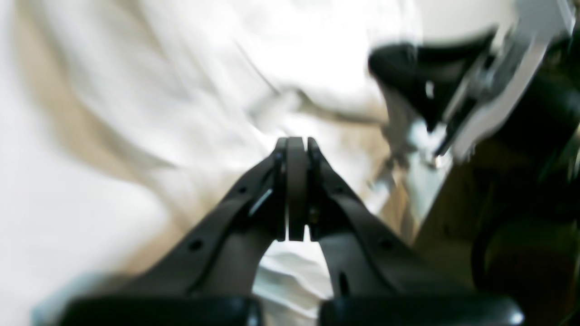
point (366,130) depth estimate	21.6 cm
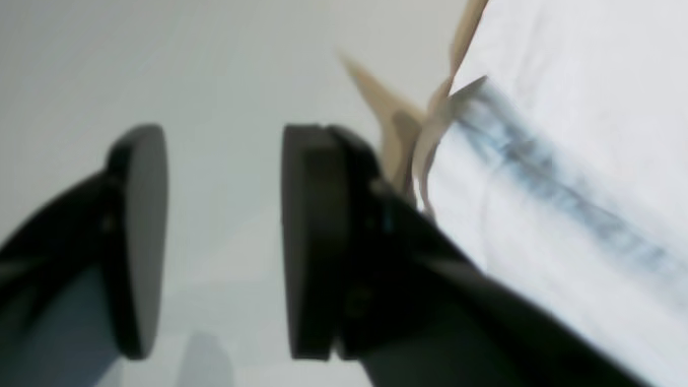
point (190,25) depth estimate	21.4 cm
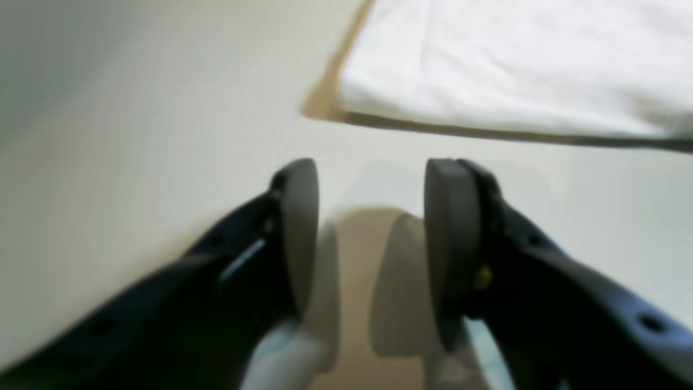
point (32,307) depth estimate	11.8 cm
